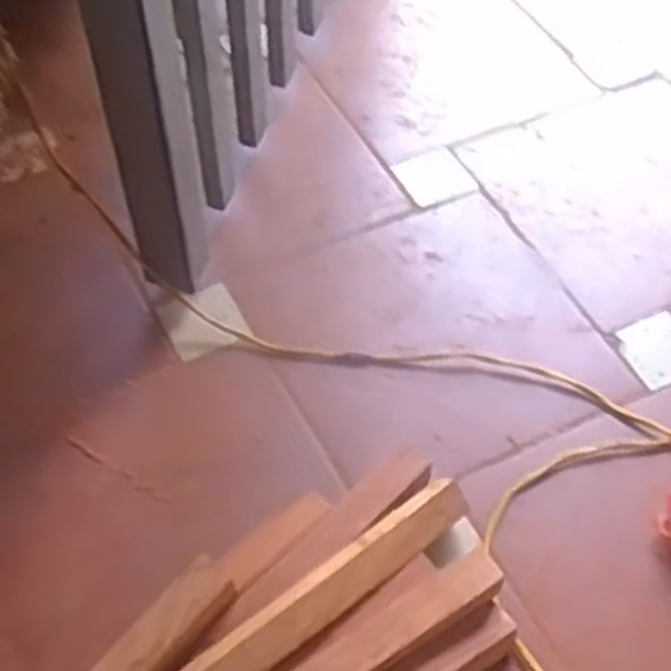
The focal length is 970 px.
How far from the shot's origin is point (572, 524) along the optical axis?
832 mm

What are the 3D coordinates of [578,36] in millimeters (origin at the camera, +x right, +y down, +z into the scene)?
(312, -378, 1280)

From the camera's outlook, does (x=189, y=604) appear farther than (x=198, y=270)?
No

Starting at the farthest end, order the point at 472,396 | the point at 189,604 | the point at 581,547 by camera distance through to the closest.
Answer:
the point at 472,396, the point at 581,547, the point at 189,604

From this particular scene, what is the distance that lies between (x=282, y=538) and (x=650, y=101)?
0.738 meters

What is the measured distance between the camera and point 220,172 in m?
1.002

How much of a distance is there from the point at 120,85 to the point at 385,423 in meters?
0.361

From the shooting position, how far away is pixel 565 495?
2.776ft

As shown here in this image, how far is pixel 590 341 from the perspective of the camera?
964mm

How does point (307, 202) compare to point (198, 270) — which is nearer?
point (198, 270)

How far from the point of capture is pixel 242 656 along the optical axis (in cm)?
69.6

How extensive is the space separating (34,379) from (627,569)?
0.594 meters

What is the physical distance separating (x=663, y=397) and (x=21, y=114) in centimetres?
78.3

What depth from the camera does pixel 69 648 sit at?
760mm

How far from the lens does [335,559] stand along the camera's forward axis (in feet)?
2.535

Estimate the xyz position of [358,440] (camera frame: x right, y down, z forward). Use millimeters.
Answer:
(22, 96, 881)

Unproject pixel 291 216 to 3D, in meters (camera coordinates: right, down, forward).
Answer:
(-0.046, -0.124, 1.058)

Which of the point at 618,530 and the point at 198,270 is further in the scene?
the point at 198,270

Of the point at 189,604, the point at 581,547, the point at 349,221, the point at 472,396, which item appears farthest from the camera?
the point at 349,221

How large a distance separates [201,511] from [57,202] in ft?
1.328

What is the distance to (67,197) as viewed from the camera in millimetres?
1058

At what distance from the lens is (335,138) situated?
1.146 m

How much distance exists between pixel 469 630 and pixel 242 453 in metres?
0.262
